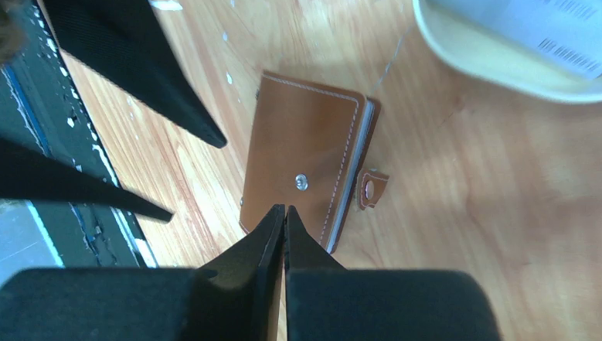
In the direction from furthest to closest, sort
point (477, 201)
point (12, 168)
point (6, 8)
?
point (477, 201), point (6, 8), point (12, 168)

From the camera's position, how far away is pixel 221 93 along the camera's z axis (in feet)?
0.741

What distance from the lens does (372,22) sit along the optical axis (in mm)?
183

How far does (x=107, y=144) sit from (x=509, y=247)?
299 millimetres

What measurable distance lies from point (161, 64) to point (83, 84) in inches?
8.09

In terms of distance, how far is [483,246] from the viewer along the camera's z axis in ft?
0.628

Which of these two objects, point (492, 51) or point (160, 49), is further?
point (492, 51)

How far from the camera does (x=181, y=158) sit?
25.1 centimetres

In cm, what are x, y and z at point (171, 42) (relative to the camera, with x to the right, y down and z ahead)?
(-9.0, -8.9, 23.0)

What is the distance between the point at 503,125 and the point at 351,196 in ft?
0.292

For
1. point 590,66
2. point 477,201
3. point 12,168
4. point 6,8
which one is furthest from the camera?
point 477,201

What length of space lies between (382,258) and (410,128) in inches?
3.34

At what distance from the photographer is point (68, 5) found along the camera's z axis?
0.092m

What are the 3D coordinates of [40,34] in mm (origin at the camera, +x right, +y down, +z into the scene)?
(-217, -113, 271)

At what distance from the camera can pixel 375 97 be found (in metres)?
0.192

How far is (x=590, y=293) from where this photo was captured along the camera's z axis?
17.8 cm

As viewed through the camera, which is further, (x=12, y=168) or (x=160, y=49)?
(x=160, y=49)

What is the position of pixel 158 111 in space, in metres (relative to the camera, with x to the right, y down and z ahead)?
(-0.060, -0.025, 0.138)

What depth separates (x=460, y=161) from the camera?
18.5 centimetres

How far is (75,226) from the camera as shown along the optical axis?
310 millimetres

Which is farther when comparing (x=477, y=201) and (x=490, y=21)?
(x=477, y=201)

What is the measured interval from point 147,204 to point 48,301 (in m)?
0.101

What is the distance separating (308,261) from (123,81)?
0.321 ft
